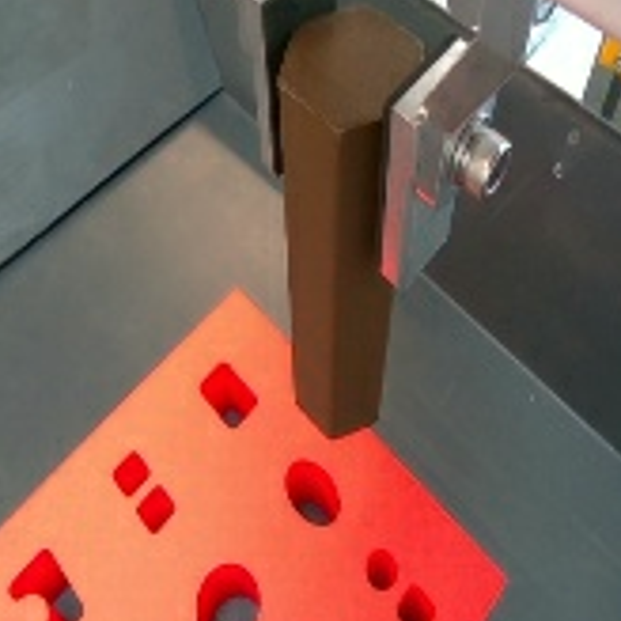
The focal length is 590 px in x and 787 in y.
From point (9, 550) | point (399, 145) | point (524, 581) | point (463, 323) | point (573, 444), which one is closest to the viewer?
point (399, 145)

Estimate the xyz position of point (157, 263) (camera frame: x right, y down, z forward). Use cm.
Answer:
(-12.8, -3.0, 49.6)

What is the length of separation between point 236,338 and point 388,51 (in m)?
0.29

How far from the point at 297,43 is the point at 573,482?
1.189 ft

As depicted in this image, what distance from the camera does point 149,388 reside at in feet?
1.27

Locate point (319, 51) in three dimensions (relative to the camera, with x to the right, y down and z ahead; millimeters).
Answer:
(2, -44, 133)

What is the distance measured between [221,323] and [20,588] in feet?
0.56

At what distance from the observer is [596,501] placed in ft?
1.33

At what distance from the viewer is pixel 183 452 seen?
1.211ft

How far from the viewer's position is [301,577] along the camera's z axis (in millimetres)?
335

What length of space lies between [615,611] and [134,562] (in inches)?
11.86

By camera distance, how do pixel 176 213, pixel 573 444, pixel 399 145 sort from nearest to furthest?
pixel 399 145 < pixel 573 444 < pixel 176 213

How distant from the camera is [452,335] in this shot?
0.47 meters

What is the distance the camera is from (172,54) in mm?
553

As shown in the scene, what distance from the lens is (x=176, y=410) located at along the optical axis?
1.253 feet

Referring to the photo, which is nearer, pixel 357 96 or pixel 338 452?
pixel 357 96

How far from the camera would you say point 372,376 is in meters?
0.19

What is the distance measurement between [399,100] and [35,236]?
1.522 feet

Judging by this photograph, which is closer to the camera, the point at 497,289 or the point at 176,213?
the point at 497,289

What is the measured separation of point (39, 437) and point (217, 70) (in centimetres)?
30.9

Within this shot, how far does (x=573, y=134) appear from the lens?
348mm

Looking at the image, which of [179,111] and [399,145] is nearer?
[399,145]

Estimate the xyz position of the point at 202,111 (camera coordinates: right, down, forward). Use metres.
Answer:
(-0.105, -0.146, 0.580)
